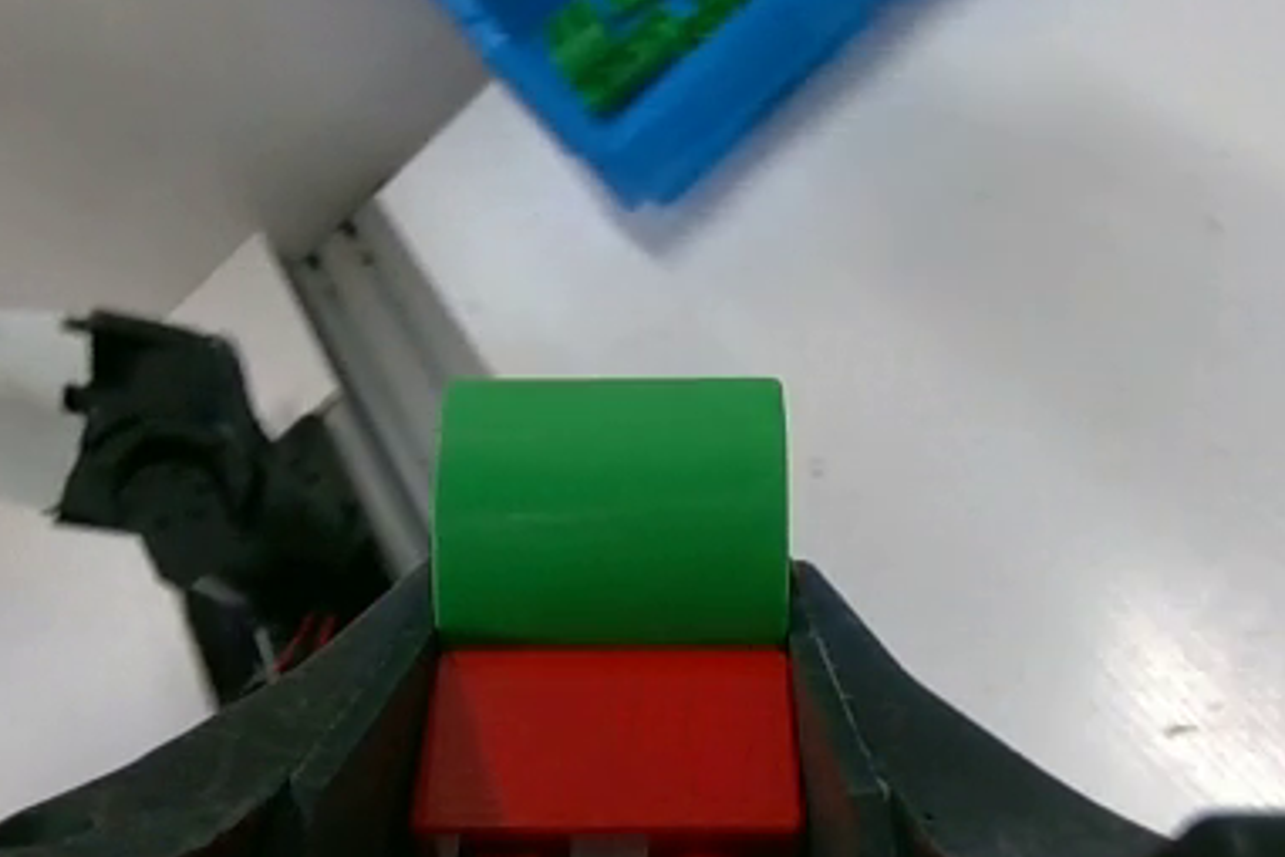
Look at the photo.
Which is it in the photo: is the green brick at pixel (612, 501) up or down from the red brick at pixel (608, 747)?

up

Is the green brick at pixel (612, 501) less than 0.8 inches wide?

no

